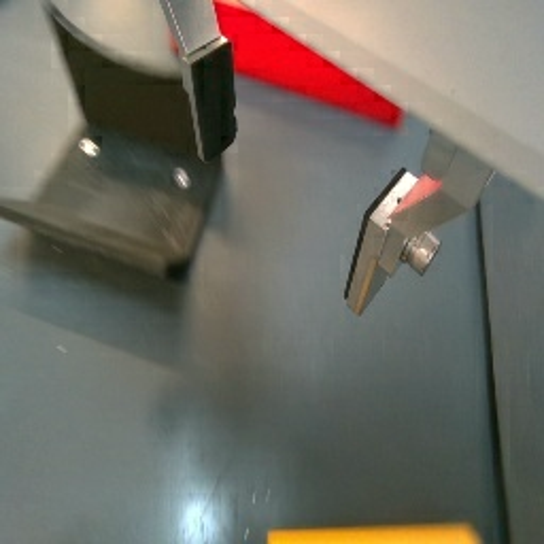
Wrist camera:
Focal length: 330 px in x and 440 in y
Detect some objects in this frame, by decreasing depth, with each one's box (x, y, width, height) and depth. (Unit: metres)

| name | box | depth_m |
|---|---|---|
| red object | [215, 0, 187, 128] | 0.303 |
| black metal bracket | [0, 6, 221, 270] | 0.245 |
| red object | [393, 174, 49, 41] | 0.095 |

